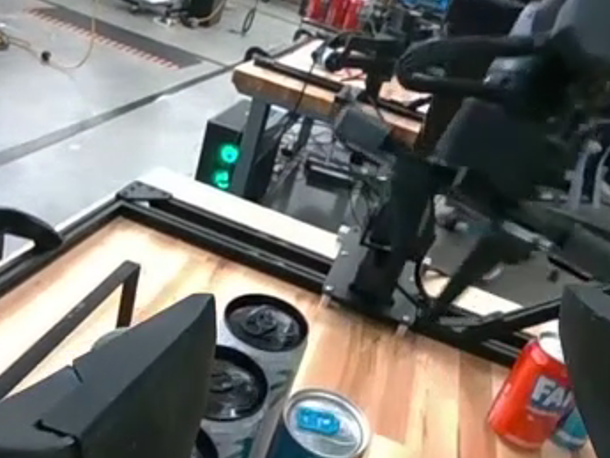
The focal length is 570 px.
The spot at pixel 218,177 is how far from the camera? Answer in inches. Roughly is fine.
about 95 in
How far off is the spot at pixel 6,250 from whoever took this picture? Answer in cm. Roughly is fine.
about 68 cm
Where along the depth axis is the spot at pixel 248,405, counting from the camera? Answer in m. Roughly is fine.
about 0.30 m
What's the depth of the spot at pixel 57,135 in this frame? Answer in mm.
about 3058 mm
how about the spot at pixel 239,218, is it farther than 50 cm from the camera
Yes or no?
yes
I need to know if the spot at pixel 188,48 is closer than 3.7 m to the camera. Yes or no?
no
